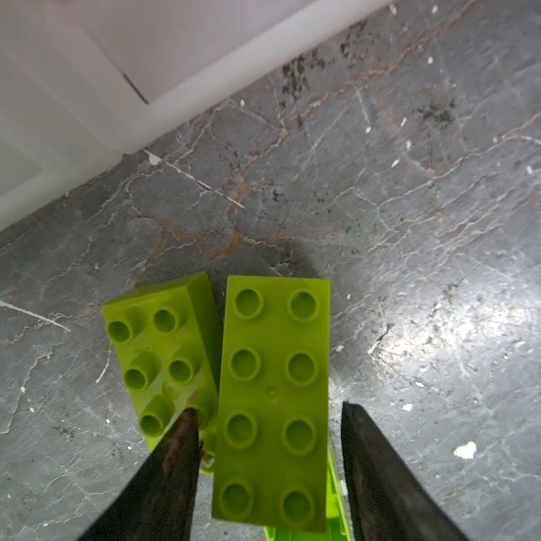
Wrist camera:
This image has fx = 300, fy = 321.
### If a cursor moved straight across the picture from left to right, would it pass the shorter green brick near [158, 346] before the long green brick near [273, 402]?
yes

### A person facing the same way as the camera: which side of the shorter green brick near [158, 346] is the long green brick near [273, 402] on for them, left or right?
right

